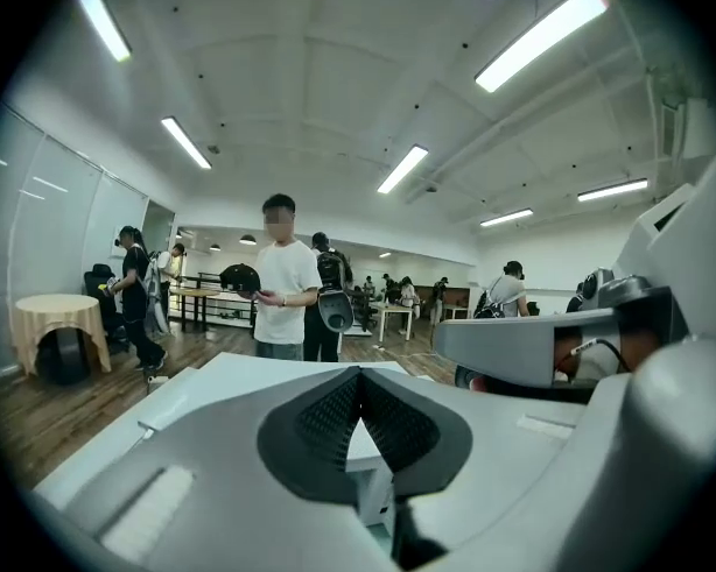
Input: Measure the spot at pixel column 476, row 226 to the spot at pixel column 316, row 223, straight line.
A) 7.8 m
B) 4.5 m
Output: B)
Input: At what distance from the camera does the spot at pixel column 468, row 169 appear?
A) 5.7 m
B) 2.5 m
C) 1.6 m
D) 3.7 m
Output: B)
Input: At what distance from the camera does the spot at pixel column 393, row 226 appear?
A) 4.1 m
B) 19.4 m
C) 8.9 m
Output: A)
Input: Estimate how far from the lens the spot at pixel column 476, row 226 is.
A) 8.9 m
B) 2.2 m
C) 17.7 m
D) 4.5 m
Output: D)
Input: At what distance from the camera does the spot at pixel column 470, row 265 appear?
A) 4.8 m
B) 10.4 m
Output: A)
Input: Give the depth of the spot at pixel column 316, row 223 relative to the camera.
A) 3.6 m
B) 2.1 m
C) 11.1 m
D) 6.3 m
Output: A)
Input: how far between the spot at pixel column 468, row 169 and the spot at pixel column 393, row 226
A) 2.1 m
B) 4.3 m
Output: A)
